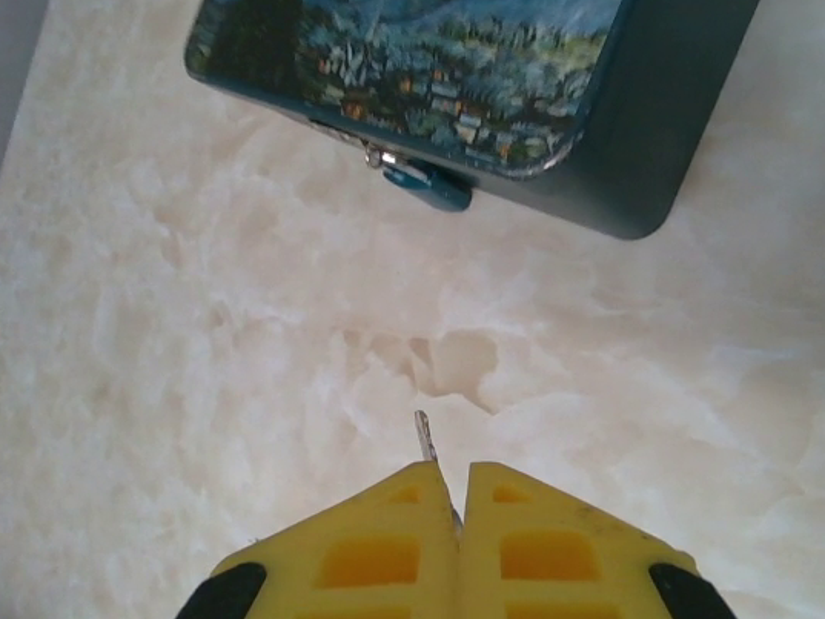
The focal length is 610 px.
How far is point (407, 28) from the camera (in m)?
0.161
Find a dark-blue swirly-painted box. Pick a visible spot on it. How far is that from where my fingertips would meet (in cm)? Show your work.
Where the fingertips would meet: pixel (460, 497), depth ≈ 9.3 cm
Dark-blue swirly-painted box: pixel (529, 48), depth ≈ 13.7 cm
Ahead = object depth − fingertip depth = 13.7 − 9.3 = 4.4 cm
Right of the fingertips ≈ 1.6 cm
Down from the fingertips ≈ -8.6 cm
Total distance = √(ahead² + right² + down²) = √(4.4² + 1.6² + (-8.6)²) = 9.8 cm
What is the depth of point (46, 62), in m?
0.511
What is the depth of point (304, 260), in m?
0.280
